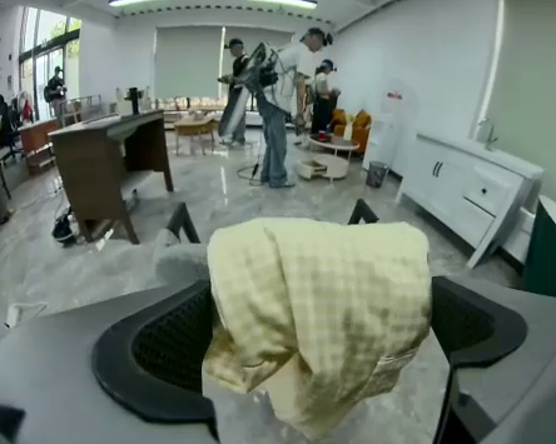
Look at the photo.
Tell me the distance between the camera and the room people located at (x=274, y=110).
1.39m
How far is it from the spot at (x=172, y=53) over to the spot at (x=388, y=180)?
5.36m
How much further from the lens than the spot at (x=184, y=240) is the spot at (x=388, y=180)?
0.87m
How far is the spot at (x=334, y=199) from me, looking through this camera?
1.72m
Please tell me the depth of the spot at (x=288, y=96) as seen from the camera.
1.32m
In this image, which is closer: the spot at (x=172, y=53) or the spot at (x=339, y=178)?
the spot at (x=339, y=178)
